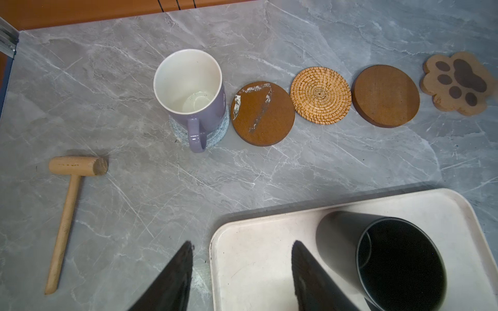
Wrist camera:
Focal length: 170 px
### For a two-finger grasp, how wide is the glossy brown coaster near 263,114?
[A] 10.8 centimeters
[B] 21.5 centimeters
A

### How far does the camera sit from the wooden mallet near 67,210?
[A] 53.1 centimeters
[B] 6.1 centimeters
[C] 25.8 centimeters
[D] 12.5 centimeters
C

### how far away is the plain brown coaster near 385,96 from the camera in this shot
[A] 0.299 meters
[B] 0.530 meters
A

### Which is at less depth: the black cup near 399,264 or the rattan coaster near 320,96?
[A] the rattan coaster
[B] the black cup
B

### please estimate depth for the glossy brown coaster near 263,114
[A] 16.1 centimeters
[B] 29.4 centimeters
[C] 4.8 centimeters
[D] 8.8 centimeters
B

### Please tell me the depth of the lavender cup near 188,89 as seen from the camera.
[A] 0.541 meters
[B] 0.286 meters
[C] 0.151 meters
B

